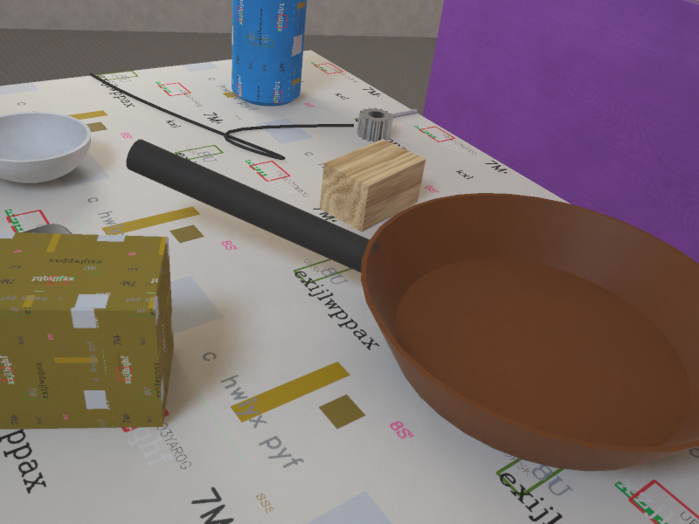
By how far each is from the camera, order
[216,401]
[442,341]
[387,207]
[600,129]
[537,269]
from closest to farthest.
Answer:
1. [216,401]
2. [442,341]
3. [537,269]
4. [387,207]
5. [600,129]

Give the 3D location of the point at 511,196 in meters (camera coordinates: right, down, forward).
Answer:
(0.121, -0.049, 0.504)

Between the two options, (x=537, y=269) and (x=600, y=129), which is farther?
(x=600, y=129)

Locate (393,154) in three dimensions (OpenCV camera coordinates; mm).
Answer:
(36, -88, 549)

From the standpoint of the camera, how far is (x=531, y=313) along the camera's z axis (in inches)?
17.94

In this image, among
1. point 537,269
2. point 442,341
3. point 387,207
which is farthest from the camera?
point 387,207

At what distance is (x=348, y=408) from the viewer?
37.3 cm

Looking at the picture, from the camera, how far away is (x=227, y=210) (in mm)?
438

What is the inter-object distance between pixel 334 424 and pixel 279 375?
46 millimetres

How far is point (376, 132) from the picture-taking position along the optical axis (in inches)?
25.70

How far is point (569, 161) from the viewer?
2.849ft

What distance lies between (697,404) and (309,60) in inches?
23.80

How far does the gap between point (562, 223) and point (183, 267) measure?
27.7cm

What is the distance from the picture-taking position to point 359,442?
0.355 metres

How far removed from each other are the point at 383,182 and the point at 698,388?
0.253 m

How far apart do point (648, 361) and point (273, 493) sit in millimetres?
255

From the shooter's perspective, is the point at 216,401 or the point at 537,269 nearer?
the point at 216,401

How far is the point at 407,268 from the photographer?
18.29 inches

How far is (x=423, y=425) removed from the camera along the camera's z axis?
1.211 ft

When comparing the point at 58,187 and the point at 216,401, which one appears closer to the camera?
the point at 216,401

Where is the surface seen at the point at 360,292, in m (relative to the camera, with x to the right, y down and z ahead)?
(0.007, 0.021, 0.461)

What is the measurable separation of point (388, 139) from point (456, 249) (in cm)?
21.0

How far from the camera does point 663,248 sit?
0.470 meters
